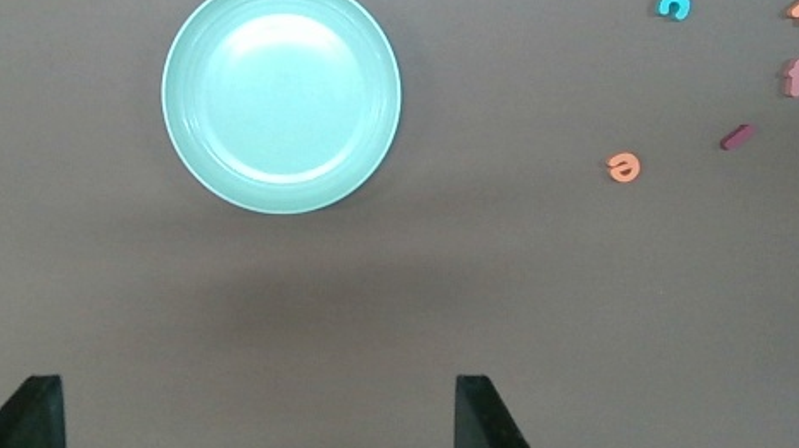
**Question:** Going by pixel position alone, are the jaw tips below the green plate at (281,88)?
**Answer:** Yes.

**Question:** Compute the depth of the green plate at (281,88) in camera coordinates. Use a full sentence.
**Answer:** Measured from the camera, the green plate at (281,88) is 22.3 inches away.

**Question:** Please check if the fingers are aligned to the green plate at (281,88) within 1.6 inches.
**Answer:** No.

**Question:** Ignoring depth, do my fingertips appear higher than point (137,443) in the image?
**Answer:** Yes.

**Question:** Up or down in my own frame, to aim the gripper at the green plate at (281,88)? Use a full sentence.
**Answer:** In the tool frame, the vertical direction toward the green plate at (281,88) is up.

